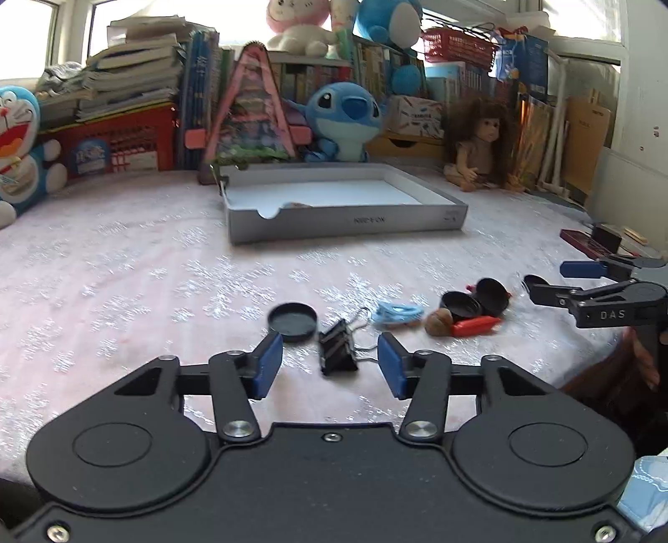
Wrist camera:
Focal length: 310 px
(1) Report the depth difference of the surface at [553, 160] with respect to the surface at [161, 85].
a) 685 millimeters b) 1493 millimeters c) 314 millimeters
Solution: c)
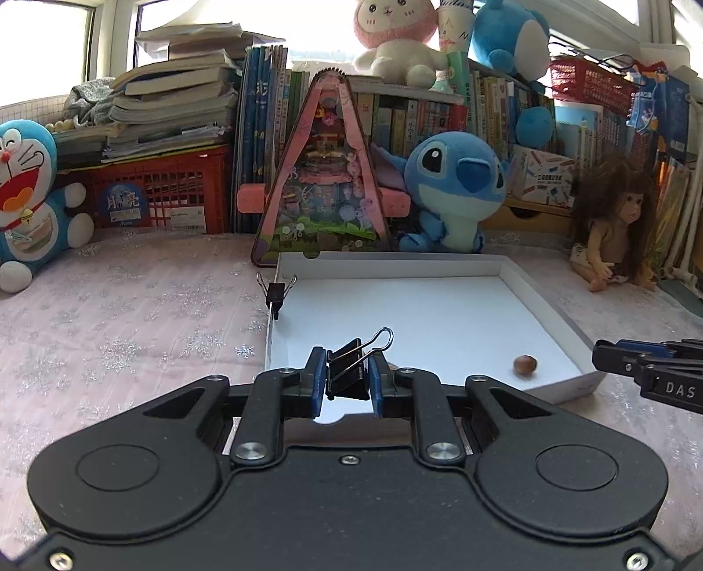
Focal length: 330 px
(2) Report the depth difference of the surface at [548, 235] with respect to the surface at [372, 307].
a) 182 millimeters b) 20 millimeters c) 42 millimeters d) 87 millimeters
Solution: a)
